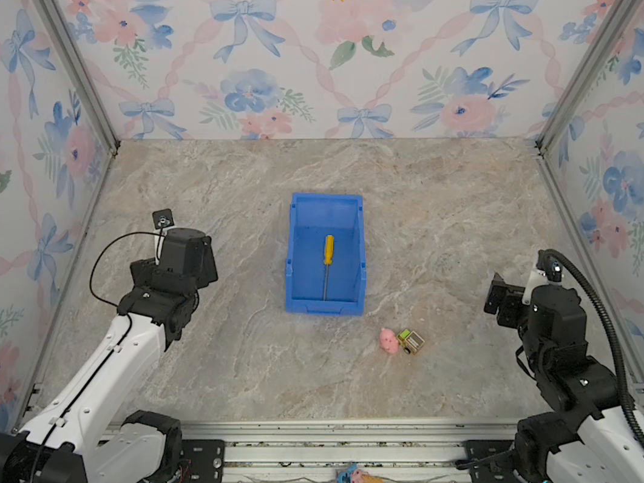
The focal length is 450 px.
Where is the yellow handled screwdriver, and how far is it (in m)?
(330, 243), 1.010 m
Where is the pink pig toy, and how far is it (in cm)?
(388, 340), 86.1 cm
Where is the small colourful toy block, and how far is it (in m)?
(410, 343), 0.852 m
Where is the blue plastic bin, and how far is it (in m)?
(312, 287), 0.952 m
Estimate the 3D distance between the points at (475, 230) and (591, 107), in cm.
40.6
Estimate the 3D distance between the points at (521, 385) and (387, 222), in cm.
41.9
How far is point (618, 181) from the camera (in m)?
0.977
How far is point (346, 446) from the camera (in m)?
0.788
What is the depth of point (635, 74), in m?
0.931
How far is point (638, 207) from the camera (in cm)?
92.4
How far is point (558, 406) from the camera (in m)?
0.575
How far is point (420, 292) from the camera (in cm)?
95.8
